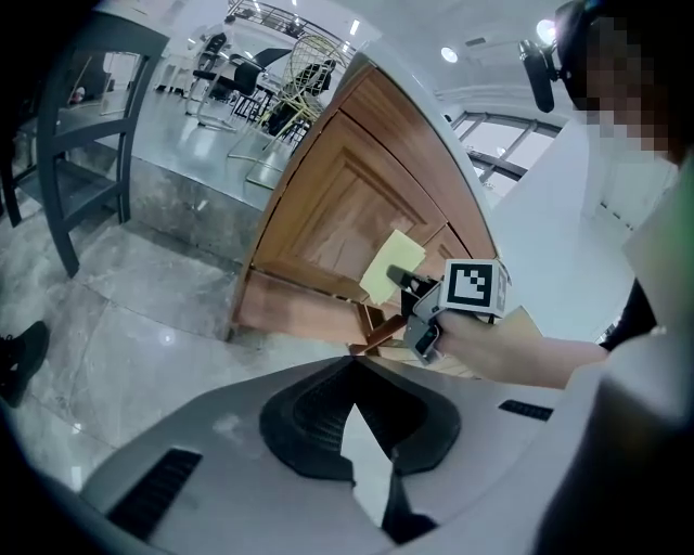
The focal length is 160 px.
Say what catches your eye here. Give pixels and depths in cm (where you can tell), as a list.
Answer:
- grey chair [82, 129]
- cloth [390, 263]: 31.4 cm

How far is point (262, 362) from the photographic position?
50.5 cm

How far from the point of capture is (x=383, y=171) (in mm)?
212

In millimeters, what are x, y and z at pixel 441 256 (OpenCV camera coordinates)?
(216, -50, 361)

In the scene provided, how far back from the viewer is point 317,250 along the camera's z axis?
29.4cm

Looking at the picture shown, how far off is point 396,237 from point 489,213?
0.23 meters

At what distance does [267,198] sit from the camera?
25.50 inches

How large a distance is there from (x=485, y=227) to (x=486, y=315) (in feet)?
0.89

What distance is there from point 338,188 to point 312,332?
0.51m

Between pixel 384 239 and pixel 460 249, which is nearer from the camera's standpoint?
pixel 384 239

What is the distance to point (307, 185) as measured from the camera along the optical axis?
0.687ft

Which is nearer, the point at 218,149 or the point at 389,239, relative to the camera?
the point at 389,239

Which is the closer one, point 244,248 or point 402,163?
point 402,163

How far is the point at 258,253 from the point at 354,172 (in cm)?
20.4

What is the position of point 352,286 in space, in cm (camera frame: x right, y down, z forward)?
(0.4, 2.2, 37.7)

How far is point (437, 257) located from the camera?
0.36 meters

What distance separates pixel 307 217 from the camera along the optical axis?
0.802 feet

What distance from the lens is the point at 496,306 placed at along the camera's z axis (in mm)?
147
